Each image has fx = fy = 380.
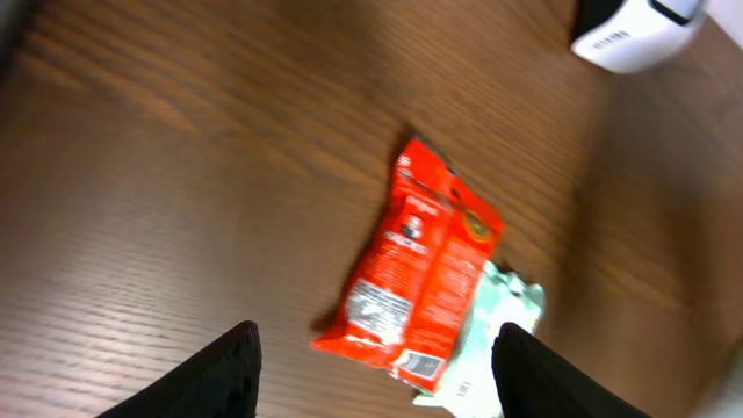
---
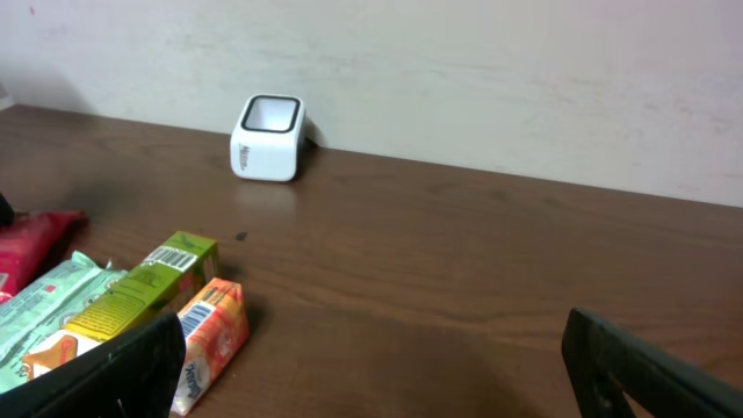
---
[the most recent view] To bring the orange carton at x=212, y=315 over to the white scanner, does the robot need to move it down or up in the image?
Up.
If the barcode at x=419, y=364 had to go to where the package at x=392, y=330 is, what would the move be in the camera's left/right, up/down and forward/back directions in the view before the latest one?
2.1 centimetres left / 3.1 centimetres up / 1.9 centimetres back.
